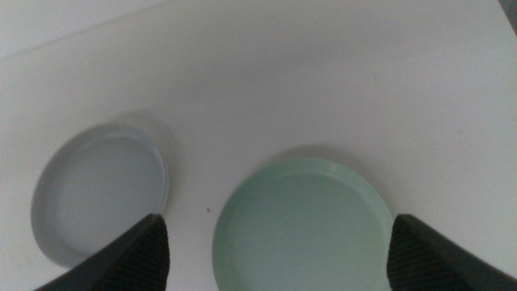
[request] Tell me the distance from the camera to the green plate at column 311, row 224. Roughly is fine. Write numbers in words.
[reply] fifteen inches
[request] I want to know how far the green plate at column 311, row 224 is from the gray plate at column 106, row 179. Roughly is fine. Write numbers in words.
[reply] eleven inches
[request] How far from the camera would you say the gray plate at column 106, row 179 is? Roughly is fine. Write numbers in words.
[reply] nineteen inches
